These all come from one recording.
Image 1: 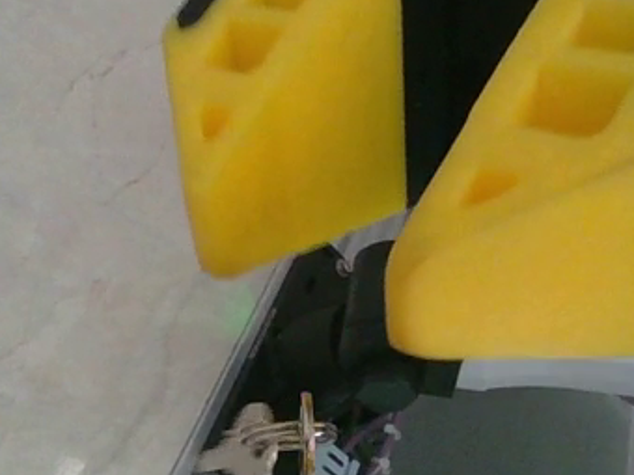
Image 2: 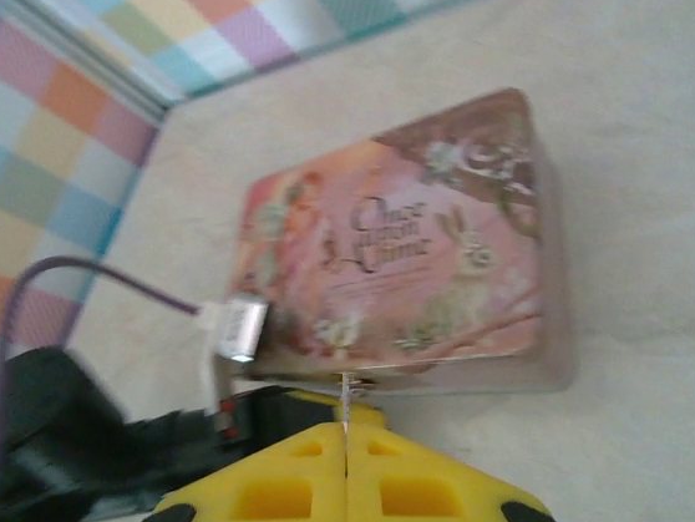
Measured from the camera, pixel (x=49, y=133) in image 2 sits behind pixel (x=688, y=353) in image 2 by 48.2 cm.
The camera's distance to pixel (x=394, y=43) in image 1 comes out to 12.8 cm.
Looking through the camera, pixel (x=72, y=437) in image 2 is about 24.1 cm away.
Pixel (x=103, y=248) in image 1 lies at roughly 42.9 cm from the camera.
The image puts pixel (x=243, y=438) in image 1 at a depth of 43.9 cm.
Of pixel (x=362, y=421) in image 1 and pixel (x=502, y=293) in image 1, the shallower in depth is pixel (x=502, y=293) in image 1.
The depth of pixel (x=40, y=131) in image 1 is 42.3 cm.
